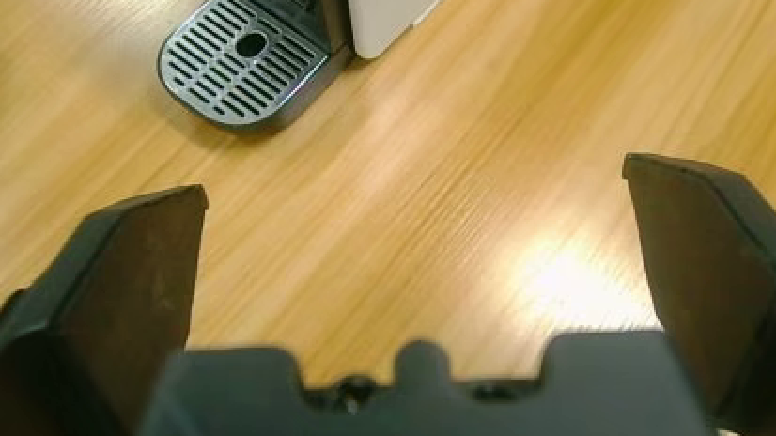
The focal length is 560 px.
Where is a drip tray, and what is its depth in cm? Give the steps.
Location: (241, 66)
Endpoints: (184, 23), (298, 110)
Size in the image = √((298 - 184)² + (110 - 23)²) = 143 px
Actual size ≈ 8.6 cm
Depth = focal length · actual size / size in the image = 560 · 8.6 / 143 = 33.7 cm
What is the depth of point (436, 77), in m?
0.35
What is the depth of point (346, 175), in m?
0.33
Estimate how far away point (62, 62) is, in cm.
34.9
